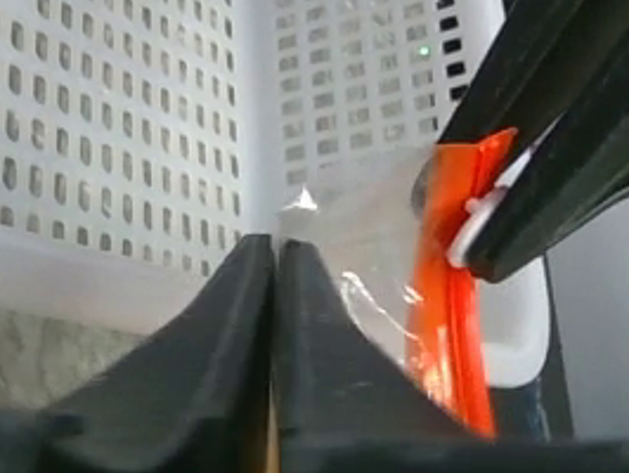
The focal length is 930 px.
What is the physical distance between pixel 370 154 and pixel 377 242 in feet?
0.701

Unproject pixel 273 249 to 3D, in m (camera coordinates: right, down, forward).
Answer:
(-0.006, 0.002, 0.138)

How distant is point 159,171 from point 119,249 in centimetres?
3.8

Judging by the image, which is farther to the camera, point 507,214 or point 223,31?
point 223,31

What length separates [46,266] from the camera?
157 millimetres

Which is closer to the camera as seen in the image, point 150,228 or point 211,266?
point 150,228

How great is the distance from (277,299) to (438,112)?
10.01 inches

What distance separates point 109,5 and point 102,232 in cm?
8.6

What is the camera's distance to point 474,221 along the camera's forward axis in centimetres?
14.8

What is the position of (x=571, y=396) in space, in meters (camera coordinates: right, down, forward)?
(0.165, 0.102, 0.606)

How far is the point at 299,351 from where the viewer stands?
9.7 cm

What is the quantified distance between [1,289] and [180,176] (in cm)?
19.4

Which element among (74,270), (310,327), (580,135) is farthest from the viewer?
(74,270)

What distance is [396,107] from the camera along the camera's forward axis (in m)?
0.369

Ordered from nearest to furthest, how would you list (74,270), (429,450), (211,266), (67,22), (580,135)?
(429,450) → (580,135) → (74,270) → (67,22) → (211,266)

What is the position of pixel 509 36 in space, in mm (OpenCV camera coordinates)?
(31, -32, 144)

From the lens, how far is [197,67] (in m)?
0.362

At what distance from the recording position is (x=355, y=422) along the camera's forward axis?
79 mm

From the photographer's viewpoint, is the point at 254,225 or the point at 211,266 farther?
the point at 254,225

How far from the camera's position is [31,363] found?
27.7 centimetres

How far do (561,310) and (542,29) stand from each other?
1.672 ft

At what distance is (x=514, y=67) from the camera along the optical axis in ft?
0.473

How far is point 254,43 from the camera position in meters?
0.394
